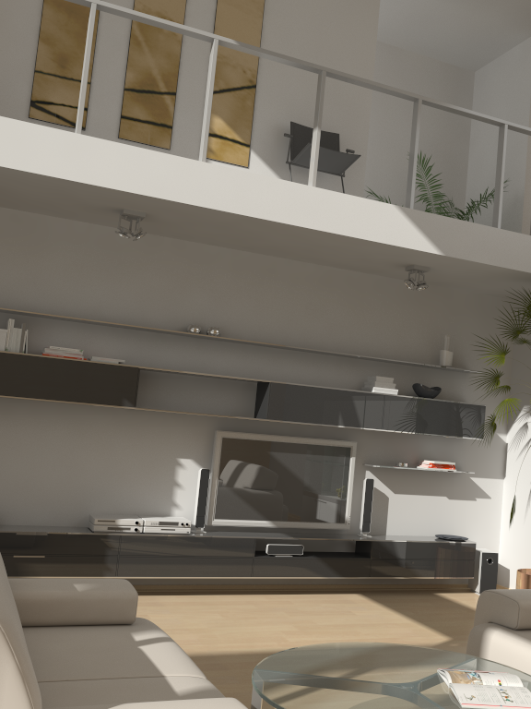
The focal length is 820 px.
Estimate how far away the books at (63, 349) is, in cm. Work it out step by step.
Opposite edges: (44, 348), (83, 352)
True size ≈ 27.7 cm
Size in pixels = √((83 - 44)² + (352 - 348)²) = 39 px
Depth = focal length × true size / size in pixels = 820 × 27.7 / 39 = 582.4 cm
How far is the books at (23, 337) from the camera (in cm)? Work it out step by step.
Opposite edges: (24, 323), (21, 352)
True size ≈ 20.7 cm
Size in pixels = √((24 - 21)² + (352 - 323)²) = 29 px
Depth = focal length × true size / size in pixels = 820 × 20.7 / 29 = 585.3 cm
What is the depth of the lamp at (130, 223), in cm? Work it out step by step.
Opposite edges: (117, 227), (145, 233)
True size ≈ 20.0 cm
Size in pixels = √((145 - 117)² + (233 - 227)²) = 29 px
Depth = focal length × true size / size in pixels = 820 × 20.0 / 29 = 565.5 cm
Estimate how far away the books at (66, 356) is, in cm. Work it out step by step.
Opposite edges: (42, 354), (84, 357)
True size ≈ 29.7 cm
Size in pixels = √((84 - 42)² + (357 - 354)²) = 42 px
Depth = focal length × true size / size in pixels = 820 × 29.7 / 42 = 579.9 cm
